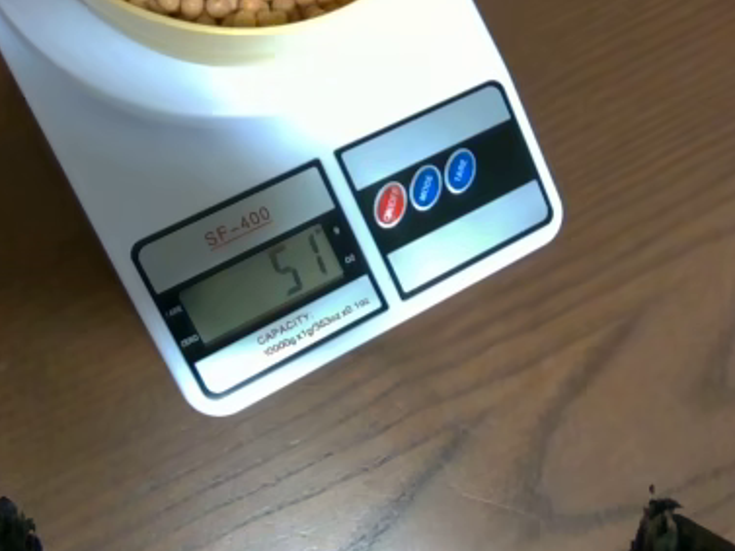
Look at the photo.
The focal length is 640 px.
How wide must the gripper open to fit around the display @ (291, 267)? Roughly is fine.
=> 20 mm
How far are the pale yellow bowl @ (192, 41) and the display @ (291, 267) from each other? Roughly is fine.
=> 75 mm
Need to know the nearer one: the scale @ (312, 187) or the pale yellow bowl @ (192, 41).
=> the pale yellow bowl
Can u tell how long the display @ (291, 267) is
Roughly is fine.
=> 51 mm
